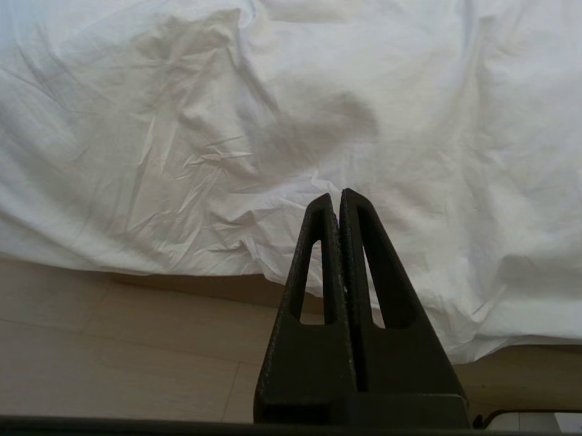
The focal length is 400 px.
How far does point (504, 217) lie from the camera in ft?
1.049

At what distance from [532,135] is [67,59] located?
43.5cm

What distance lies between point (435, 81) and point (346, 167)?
92mm

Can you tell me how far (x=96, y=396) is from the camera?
0.761 meters

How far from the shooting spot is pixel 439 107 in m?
0.288

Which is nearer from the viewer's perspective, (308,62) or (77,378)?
(308,62)

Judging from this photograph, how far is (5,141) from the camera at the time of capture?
45.4cm

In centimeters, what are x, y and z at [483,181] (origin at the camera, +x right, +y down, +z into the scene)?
(15.9, -3.0, 32.3)

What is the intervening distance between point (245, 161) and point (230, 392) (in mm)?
508

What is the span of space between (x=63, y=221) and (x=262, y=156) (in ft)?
0.883

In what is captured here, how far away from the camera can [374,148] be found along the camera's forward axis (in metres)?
0.302

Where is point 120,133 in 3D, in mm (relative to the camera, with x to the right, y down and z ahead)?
(-183, -91, 434)

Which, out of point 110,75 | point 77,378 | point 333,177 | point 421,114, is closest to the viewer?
point 421,114

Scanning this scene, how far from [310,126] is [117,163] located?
0.232 meters

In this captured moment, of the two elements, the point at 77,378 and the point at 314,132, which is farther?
the point at 77,378

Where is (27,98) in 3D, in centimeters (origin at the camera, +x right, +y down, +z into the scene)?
(-27.7, -12.6, 42.6)

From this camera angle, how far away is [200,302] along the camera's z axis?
33.99 inches

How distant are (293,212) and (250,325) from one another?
1.706ft

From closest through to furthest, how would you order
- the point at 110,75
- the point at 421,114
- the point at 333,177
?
1. the point at 421,114
2. the point at 333,177
3. the point at 110,75

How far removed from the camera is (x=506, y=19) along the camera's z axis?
0.293m

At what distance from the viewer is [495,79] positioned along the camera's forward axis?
28.6 centimetres

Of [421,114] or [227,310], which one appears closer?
[421,114]

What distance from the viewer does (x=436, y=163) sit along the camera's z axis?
320 millimetres
